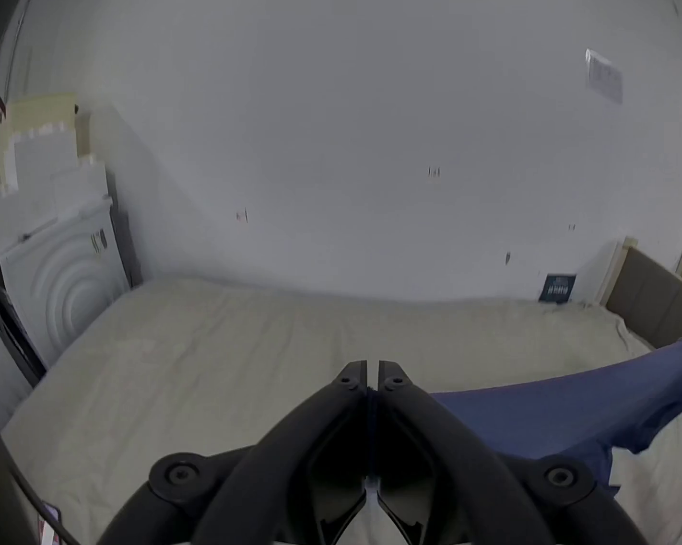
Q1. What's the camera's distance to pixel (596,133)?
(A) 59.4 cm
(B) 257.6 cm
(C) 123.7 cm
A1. A

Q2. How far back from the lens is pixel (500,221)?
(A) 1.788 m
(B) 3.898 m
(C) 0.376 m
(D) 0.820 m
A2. D

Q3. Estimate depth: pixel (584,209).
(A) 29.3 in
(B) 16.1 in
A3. A

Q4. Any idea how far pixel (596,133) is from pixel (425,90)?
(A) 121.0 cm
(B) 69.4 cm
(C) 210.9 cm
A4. B

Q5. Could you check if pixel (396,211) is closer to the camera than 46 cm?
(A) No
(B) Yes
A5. A

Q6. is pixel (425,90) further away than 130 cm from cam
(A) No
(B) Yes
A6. A

